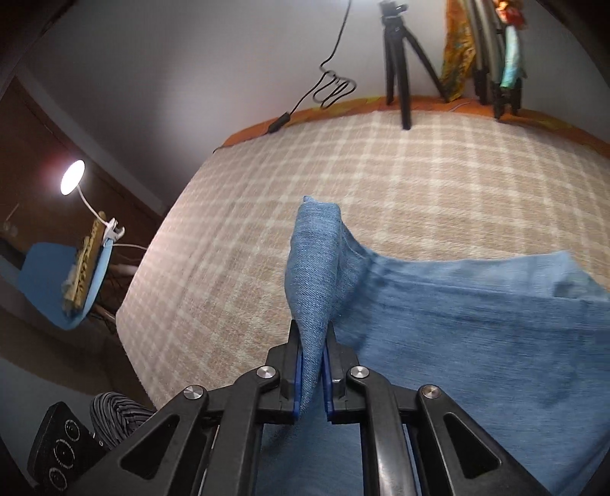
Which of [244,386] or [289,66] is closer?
[244,386]

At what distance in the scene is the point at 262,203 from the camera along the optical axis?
347mm

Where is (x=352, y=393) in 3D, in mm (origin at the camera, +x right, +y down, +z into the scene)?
(16, 46, 71)

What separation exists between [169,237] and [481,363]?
0.578m

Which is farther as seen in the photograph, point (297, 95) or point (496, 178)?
point (297, 95)

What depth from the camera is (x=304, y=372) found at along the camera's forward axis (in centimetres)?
8.6

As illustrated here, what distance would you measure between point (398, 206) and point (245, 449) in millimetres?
242

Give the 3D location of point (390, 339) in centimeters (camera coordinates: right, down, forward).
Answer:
(7.1, 6.5, 17.7)

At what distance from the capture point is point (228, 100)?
1.544 feet

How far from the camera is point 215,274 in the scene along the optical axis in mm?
324

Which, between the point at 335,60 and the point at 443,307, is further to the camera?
the point at 335,60

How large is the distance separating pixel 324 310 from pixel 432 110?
38.0cm

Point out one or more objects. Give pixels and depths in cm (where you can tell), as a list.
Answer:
- checked blanket (381,183): 25.6 cm
- black tripod (398,57)
- blue chair (50,282)
- desk lamp (73,177)

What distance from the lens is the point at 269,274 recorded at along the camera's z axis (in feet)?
0.908

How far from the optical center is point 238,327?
0.858 feet

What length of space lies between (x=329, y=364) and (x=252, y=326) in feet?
0.613

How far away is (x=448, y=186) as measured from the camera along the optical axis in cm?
21.1

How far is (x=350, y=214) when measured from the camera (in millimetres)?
254
